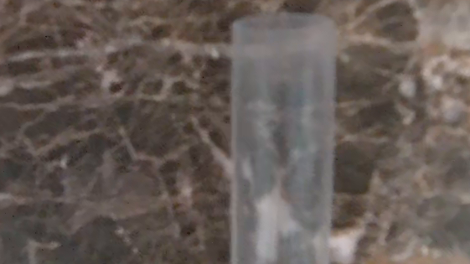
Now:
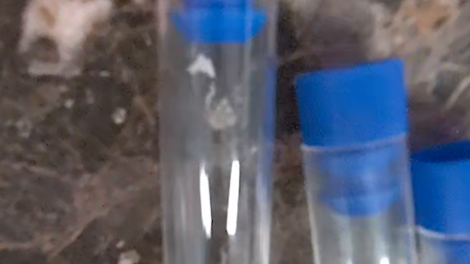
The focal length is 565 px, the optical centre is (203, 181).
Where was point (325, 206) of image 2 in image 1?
out of view
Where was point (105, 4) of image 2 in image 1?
out of view
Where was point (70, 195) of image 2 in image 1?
out of view
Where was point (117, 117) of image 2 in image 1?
out of view
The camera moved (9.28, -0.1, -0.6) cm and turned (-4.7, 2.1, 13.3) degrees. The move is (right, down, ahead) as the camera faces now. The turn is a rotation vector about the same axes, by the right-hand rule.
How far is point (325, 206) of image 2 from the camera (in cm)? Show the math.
In image 1: out of view, so can't triangulate
Estimated depth ≈ 8.9 cm
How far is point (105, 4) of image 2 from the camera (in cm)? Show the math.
In image 1: out of view, so can't triangulate
Estimated depth ≈ 9.0 cm
